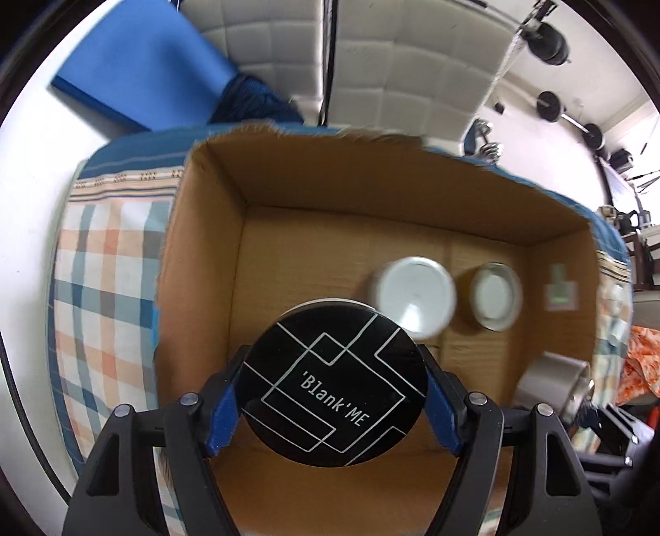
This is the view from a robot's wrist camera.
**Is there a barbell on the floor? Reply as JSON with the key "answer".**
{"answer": "yes"}

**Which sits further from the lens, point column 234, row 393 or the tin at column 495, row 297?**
the tin at column 495, row 297

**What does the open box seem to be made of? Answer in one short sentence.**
It seems to be made of brown cardboard.

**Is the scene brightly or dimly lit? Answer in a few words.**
Brightly lit

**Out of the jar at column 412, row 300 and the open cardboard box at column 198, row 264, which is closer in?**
the open cardboard box

